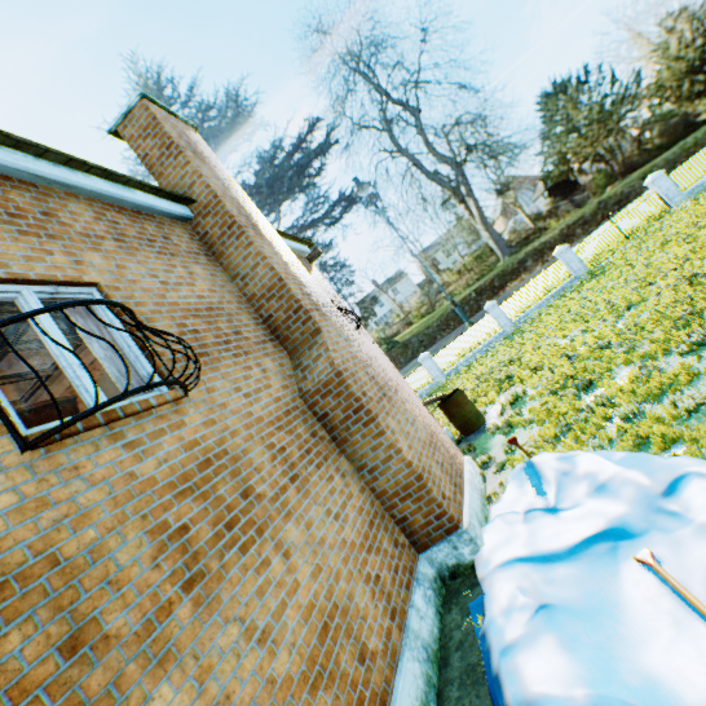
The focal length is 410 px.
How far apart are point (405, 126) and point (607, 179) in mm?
33301

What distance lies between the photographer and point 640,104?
181 feet

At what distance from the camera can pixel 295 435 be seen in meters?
6.57

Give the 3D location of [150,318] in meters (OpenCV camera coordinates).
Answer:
(-2.73, -0.47, 5.55)

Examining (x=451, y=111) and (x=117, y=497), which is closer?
(x=117, y=497)

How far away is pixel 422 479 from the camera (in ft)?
23.1

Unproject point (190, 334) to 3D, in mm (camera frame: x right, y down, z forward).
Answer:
(-2387, -288, 6063)

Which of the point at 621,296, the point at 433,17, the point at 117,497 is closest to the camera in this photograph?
the point at 117,497

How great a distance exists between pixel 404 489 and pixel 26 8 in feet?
261

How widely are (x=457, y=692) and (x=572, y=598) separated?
273 centimetres

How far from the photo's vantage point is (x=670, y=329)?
9.28 meters

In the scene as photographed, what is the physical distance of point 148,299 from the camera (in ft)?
19.0

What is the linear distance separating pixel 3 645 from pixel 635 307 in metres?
14.9

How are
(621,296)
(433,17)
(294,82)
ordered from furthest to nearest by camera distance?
1. (294,82)
2. (433,17)
3. (621,296)

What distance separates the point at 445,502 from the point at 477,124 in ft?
242

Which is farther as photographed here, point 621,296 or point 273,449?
point 621,296

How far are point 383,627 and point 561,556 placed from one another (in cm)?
271

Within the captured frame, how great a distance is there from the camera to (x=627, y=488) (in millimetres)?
4039

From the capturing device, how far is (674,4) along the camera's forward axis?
156 feet

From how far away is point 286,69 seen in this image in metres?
64.8

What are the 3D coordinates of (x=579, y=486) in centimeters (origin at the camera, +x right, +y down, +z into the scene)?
(244, 143, 456)

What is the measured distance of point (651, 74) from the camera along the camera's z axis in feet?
173
